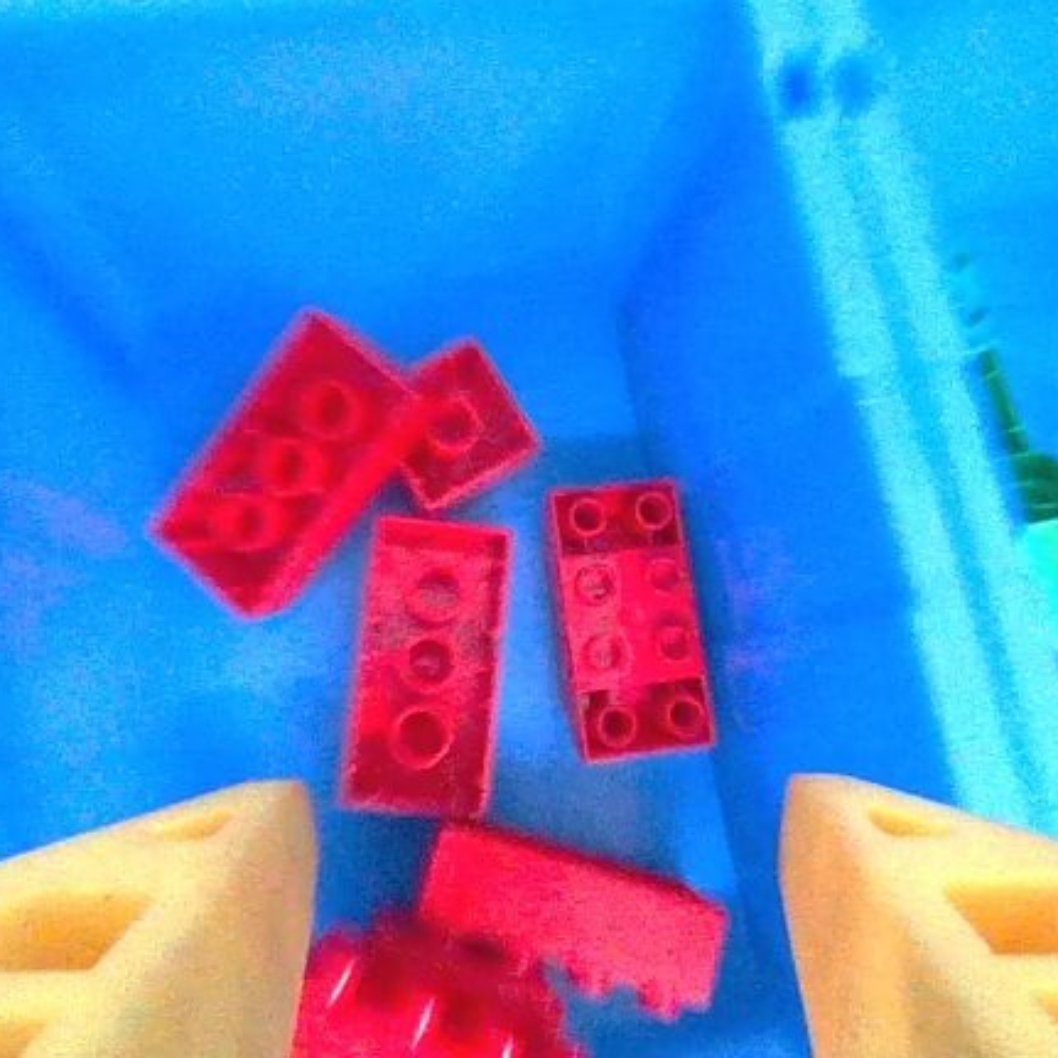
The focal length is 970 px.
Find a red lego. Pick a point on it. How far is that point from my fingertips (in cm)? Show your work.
Where the fingertips would meet: at (543, 833), depth ≈ 9.3 cm
Red lego: at (619, 924), depth ≈ 19.9 cm
Forward = object depth − fingertip depth = 19.9 − 9.3 = 10.6 cm
Right of the fingertips ≈ 1.7 cm
Down from the fingertips ≈ 5.9 cm
Total distance = √(forward² + right² + down²) = √(10.6² + 1.7² + 5.9²) = 12.2 cm
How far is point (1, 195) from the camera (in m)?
0.16
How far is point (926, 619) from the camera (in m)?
0.14
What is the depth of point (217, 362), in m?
0.24
